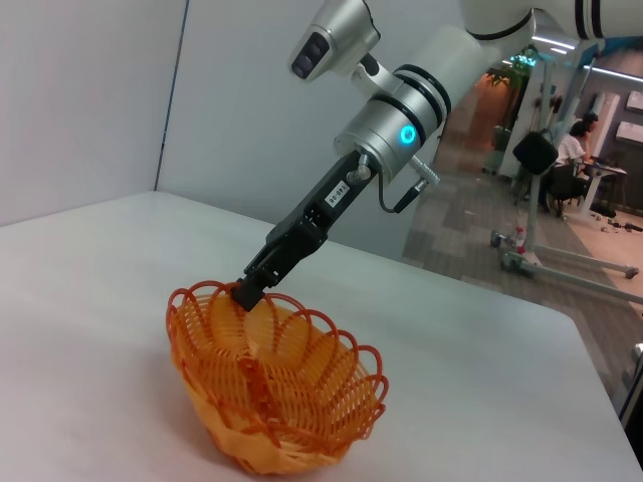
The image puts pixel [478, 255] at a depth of 383 cm.
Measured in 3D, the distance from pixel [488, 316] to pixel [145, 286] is 37 cm.
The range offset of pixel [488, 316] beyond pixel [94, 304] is 19 cm.
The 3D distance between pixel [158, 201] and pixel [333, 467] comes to 54 cm.
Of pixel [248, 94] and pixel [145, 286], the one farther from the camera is pixel [248, 94].
